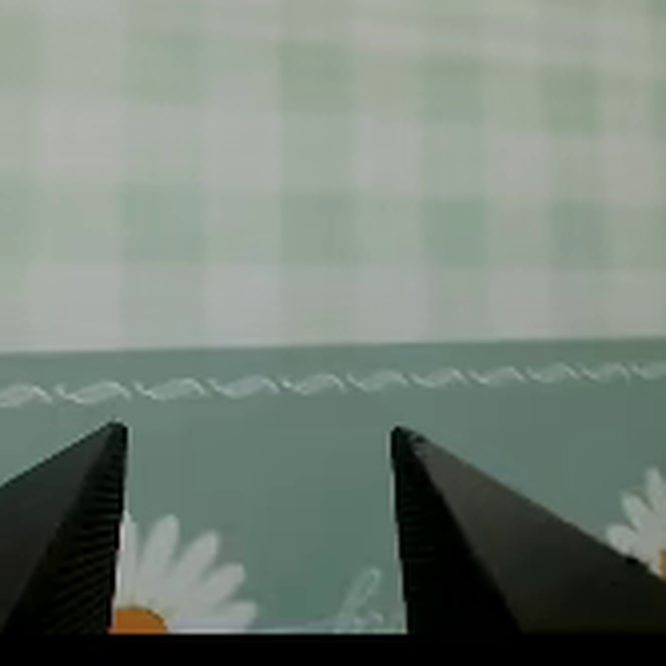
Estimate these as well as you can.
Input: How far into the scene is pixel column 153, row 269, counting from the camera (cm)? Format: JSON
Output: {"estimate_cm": 42.7}
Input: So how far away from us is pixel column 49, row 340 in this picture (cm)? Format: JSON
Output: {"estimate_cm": 40.3}
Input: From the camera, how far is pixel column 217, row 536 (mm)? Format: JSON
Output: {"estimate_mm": 423}
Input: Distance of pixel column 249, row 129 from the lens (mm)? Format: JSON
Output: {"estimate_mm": 455}
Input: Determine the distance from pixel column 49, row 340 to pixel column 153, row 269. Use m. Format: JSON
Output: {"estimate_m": 0.057}
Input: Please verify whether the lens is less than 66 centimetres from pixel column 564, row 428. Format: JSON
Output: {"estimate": true}
